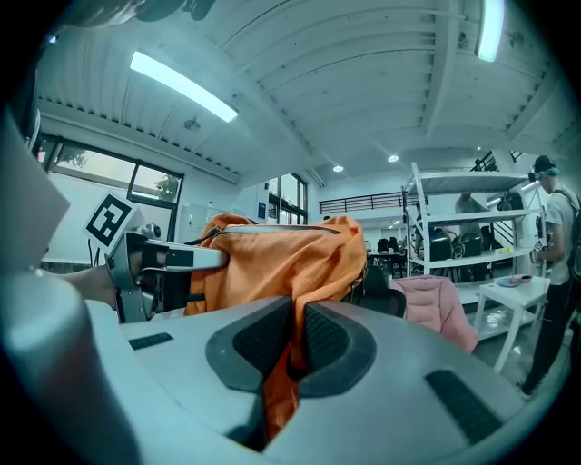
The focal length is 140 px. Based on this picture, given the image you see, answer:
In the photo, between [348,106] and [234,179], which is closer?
[348,106]

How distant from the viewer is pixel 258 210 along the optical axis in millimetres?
3747

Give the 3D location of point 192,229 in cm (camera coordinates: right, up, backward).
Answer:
(-159.3, -2.4, -187.1)

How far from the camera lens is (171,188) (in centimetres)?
210.4

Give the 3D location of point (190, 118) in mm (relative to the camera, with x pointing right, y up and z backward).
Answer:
(-1435, 1519, -1330)

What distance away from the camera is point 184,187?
217.6 centimetres

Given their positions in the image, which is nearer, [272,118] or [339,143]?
[272,118]

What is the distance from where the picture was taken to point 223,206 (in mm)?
2861

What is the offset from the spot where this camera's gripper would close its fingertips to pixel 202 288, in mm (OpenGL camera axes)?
(-112, -27, -46)

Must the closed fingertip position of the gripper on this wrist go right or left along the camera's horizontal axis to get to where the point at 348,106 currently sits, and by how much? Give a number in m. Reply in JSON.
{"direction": "right", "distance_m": 0.679}

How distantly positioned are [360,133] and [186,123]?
229.5 cm

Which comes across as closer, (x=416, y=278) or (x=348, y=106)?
(x=416, y=278)

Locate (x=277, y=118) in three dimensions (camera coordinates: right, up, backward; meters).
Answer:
(-0.197, 1.326, -1.404)

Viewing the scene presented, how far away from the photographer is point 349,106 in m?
1.30

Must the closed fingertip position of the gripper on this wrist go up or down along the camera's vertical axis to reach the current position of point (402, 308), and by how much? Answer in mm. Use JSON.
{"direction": "down", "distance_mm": 349}

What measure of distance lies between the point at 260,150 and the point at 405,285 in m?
2.75

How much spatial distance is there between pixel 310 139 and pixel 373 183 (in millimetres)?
5231

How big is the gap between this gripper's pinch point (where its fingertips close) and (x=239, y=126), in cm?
228.1

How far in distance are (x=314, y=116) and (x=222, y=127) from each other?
1.31 m

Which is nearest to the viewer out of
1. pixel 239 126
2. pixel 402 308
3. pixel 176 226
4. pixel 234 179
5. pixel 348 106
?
pixel 402 308

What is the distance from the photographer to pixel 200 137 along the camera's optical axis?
5.709ft

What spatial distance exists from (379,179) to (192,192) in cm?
711.6

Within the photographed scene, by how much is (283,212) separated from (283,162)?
2881 millimetres

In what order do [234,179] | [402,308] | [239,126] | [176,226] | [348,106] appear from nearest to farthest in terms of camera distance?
[402,308]
[348,106]
[239,126]
[176,226]
[234,179]

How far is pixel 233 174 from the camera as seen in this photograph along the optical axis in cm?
297.1

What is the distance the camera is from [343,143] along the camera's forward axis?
1.94 meters

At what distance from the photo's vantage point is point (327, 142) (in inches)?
78.66
